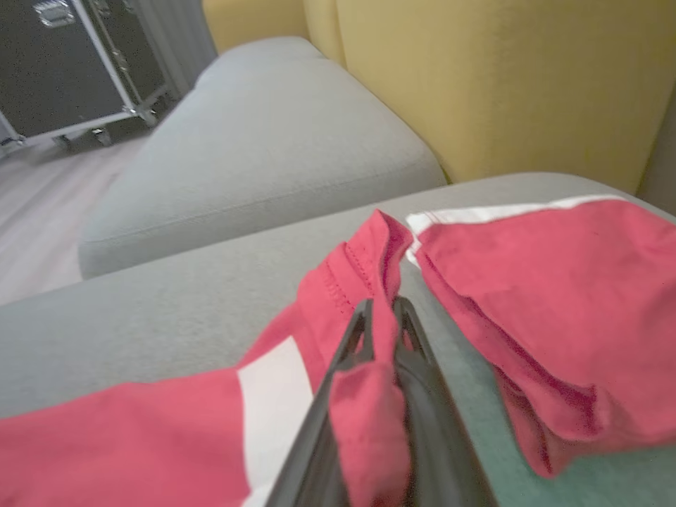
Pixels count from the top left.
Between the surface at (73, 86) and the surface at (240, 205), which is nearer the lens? The surface at (240, 205)
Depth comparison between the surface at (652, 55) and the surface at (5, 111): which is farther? The surface at (5, 111)
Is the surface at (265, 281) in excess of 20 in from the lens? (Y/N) N
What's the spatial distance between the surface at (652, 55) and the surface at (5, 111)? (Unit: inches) 113.9 in
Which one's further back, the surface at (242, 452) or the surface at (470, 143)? The surface at (470, 143)
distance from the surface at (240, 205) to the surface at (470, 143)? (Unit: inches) 13.1 in
